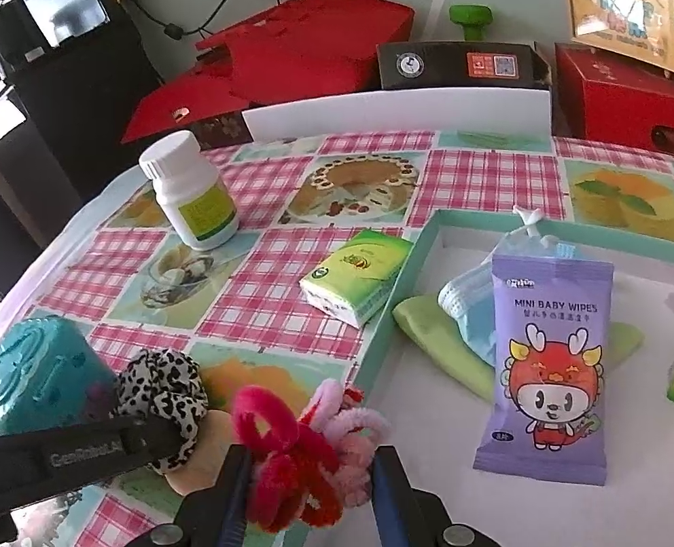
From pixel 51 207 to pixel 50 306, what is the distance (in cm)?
68.3

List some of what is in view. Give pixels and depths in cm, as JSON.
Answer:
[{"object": "teal tray", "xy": [388, 330], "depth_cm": 21.1}, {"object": "purple baby wipes pack", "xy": [548, 378], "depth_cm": 15.6}, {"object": "white bottle", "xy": [191, 191], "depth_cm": 32.3}, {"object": "face mask", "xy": [467, 303], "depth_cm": 19.3}]

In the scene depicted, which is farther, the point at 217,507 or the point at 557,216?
the point at 557,216

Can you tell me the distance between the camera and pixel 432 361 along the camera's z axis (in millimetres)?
212

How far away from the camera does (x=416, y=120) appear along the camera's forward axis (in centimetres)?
47.1

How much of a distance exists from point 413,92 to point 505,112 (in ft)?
0.354

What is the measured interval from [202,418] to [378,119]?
411 mm

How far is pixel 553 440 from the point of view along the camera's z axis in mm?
147

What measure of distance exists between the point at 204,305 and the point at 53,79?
2.120 feet

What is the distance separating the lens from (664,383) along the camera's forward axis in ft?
0.539

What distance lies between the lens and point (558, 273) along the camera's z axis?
0.589 feet

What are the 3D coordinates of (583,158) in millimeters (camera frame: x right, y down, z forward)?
(229, -117, 332)

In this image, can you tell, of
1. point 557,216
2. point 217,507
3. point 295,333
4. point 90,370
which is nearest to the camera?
point 217,507

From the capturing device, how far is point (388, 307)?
214mm

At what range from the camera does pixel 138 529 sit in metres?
0.178

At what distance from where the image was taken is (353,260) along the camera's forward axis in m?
0.259

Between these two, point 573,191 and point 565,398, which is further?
point 573,191

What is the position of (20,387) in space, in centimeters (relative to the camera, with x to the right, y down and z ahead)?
(-16.3, 5.2, 16.3)
